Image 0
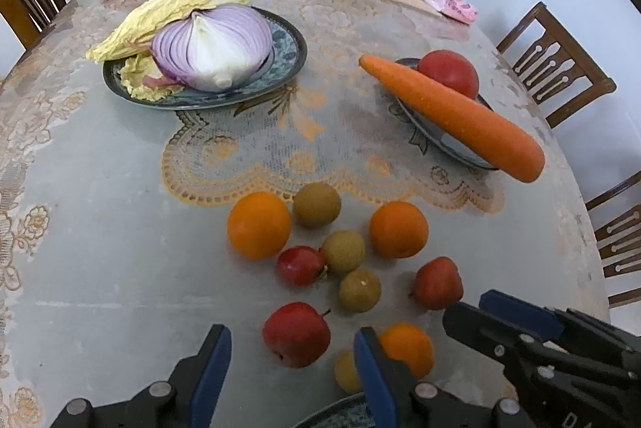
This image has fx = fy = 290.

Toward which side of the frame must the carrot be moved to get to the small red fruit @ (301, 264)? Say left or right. Left
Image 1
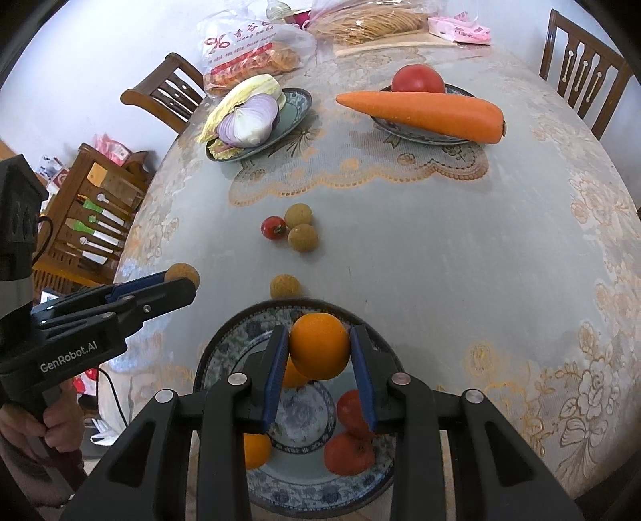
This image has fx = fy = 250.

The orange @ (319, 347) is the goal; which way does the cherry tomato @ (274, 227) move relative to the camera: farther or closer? Closer
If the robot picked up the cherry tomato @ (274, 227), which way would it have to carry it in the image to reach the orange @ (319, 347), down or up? Down
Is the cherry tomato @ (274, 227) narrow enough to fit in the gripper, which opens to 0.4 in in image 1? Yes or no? No
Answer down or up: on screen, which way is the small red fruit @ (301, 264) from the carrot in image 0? Down
